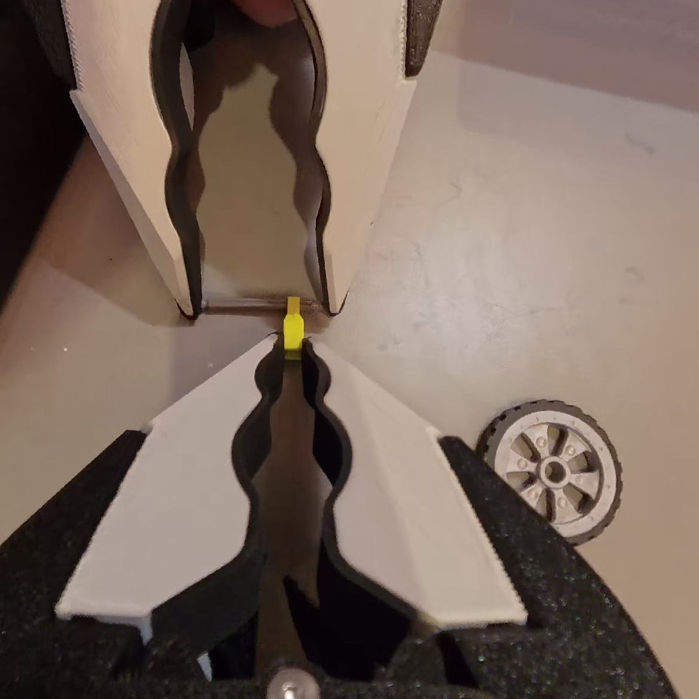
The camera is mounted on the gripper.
the point at x=366, y=177 distance from lens:
12.7 cm.
more remote of the point at x=468, y=629 and the point at x=377, y=16:
The point at x=377, y=16.
camera-to-point at x=545, y=8 distance:
21.3 cm.
nearer to lens (the point at x=399, y=322 / the point at x=172, y=125):
The point at x=172, y=125.
viewer distance to the point at x=523, y=374:
16.8 cm.
